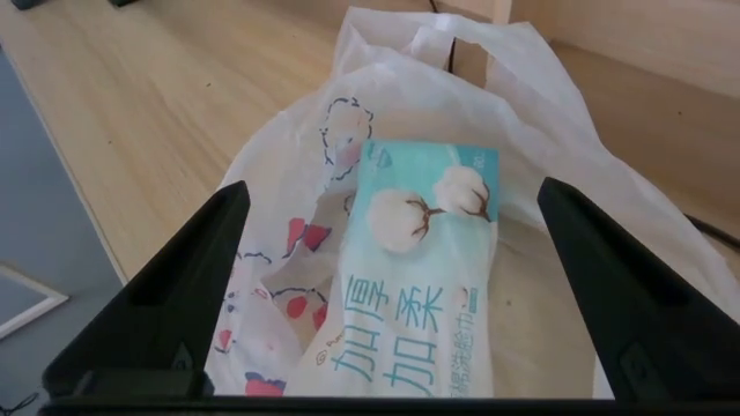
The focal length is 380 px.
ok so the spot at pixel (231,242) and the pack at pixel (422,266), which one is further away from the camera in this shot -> The pack at pixel (422,266) is the more distant one.
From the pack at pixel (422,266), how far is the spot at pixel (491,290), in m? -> 0.088 m or so.
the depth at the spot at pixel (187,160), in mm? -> Approximately 418 mm.
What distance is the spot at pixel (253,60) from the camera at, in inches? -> Roughly 20.9 in from the viewpoint.
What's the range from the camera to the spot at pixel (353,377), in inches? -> Roughly 7.4 in.
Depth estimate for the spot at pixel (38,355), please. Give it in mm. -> Approximately 1323 mm.
